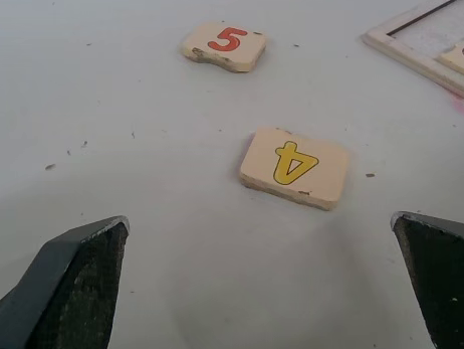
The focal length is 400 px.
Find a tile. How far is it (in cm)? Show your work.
Position in the image: (299, 169)
Endpoints: (246, 154), (344, 180)
Apparent size = sqrt((344 - 246)^2 + (180 - 154)^2) = 101 px
Physical size ≈ 3.5 cm
Distance = focal length * physical size / apparent size = 400 * 3.5 / 101 = 13.9 cm
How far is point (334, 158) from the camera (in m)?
0.14
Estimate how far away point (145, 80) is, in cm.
17.2
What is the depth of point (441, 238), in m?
0.08
